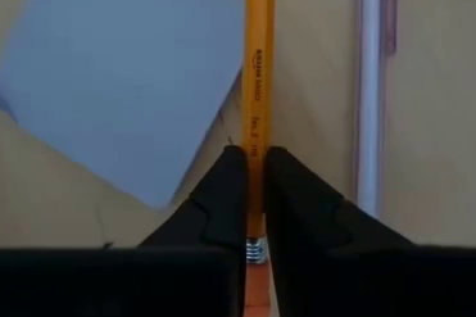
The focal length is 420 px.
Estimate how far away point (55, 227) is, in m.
0.145
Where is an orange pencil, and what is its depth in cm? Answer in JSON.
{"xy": [261, 18], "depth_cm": 9.6}
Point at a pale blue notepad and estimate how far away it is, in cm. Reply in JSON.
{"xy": [119, 82], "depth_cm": 13.9}
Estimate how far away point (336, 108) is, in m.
0.141
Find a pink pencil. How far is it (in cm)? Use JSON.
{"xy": [376, 57], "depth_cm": 13.7}
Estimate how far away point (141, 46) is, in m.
0.139
